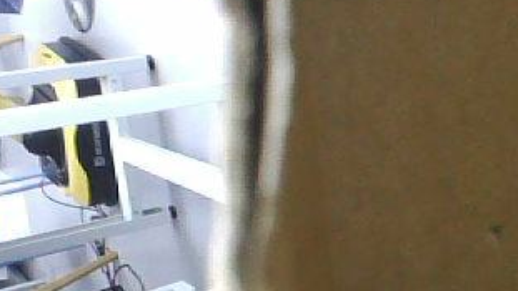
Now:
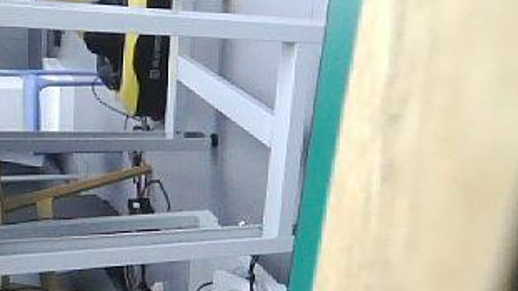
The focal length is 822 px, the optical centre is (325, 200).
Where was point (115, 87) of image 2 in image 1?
[64, 182]
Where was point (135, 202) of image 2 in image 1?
[108, 290]
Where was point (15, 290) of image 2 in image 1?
out of view
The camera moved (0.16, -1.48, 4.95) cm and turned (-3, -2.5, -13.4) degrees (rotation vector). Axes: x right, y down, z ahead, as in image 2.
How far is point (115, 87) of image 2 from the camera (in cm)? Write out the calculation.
Same point in image 1: (64, 182)
Lens distortion: small
With the camera's turn undone = (64, 182) rotated by (3, 2.5, 13.4) degrees = (118, 84)
Shift in x = 118 - 115 = 3 px, too small to triangulate
Depth by eye ≈ 355.3 cm
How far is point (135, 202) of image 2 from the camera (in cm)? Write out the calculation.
Same point in image 1: (108, 290)
Lens distortion: small
With the camera's turn undone = (108, 290) rotated by (3, 2.5, 13.4) degrees = (136, 199)
Shift in y = 199 - 202 = -3 px, too small to triangulate
Depth by eye ≈ 376.1 cm
